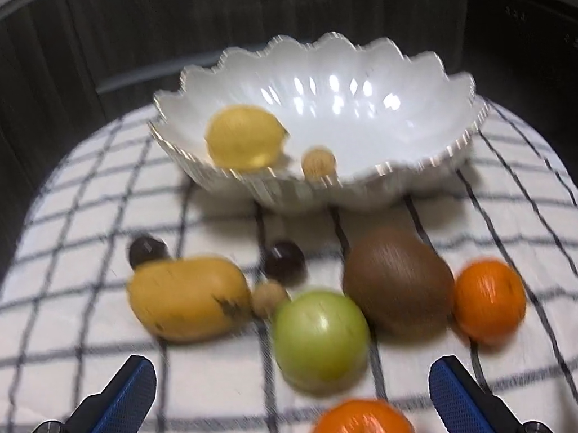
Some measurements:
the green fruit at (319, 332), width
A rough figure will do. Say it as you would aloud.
forty-four millimetres

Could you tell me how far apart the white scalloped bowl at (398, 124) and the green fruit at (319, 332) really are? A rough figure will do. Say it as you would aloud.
two hundred sixty-one millimetres

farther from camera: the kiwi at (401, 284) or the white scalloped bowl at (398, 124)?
the white scalloped bowl

